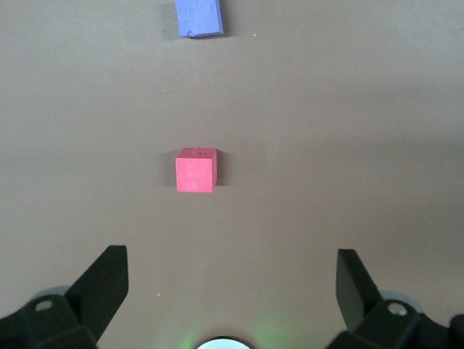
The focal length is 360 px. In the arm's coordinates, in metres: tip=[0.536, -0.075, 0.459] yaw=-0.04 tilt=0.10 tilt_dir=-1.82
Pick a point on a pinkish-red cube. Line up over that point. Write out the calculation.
Pinkish-red cube: at (195, 163)
Where the gripper would land: (254, 121)
Error right in the picture ≈ -0.096 m
Error up in the picture ≈ -0.058 m
Picture right, in the arm's axes = (cos(yaw), sin(yaw)) = (cos(-0.04), sin(-0.04)) = (0.999, -0.040)
Picture up, in the arm's axes = (-sin(yaw), cos(yaw)) = (0.040, 0.999)
Move = error right × picture right + error up × picture up = -0.096 × (0.999, -0.040) + (-0.058) × (0.040, 0.999) = (-0.098, -0.054) m
Target = tip + move = (0.536, -0.075) + (-0.098, -0.054) = (0.438, -0.129) m
Distance to move = √((-0.098)² + (-0.054)²) = 0.112 m
Already lined up (within 0.02 m)? 0.112 ≥ 0.02, so no
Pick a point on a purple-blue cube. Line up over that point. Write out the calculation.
Purple-blue cube: at (198, 10)
Where the gripper would land: (254, 121)
Error right in the picture ≈ -0.079 m
Error up in the picture ≈ 0.177 m
Picture right, in the arm's axes = (cos(yaw), sin(yaw)) = (cos(-0.04), sin(-0.04)) = (0.999, -0.040)
Picture up, in the arm's axes = (-sin(yaw), cos(yaw)) = (0.040, 0.999)
Move = error right × picture right + error up × picture up = -0.079 × (0.999, -0.040) + 0.177 × (0.040, 0.999) = (-0.072, 0.180) m
Target = tip + move = (0.536, -0.075) + (-0.072, 0.180) = (0.464, 0.105) m
Distance to move = √((-0.072)² + 0.180²) = 0.194 m
Already lined up (within 0.02 m)? 0.194 ≥ 0.02, so no
